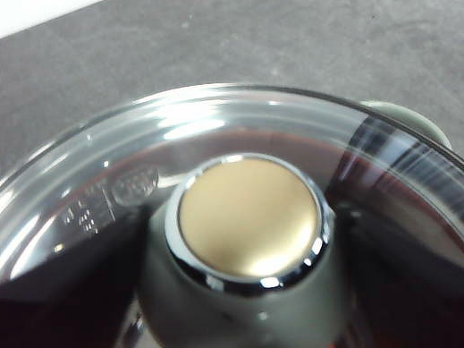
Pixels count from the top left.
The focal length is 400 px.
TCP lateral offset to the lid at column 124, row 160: 2.5 inches to the left
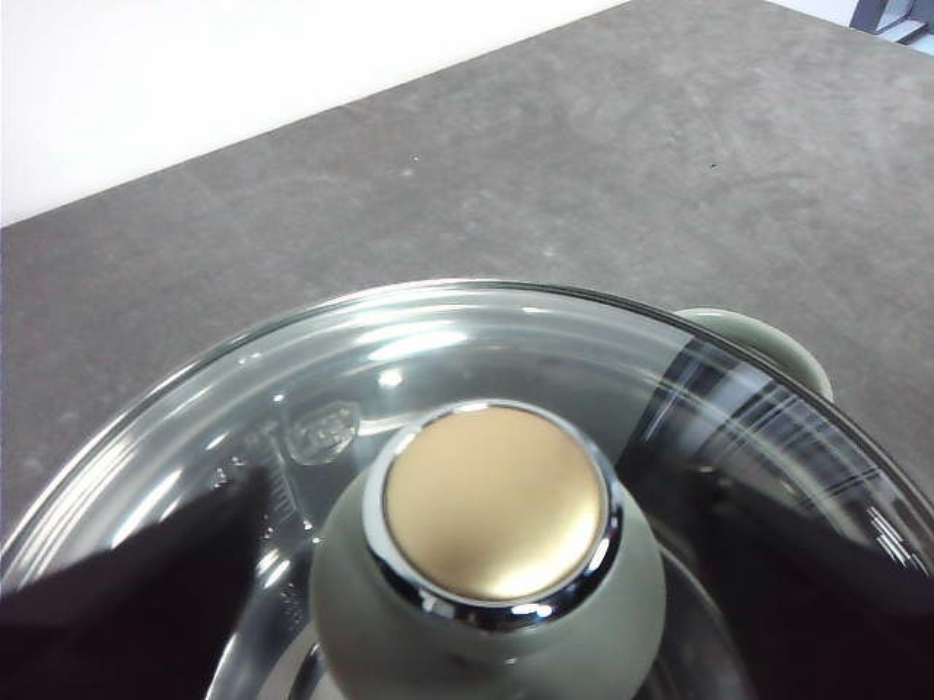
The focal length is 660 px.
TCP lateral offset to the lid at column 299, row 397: 2.4 inches to the left
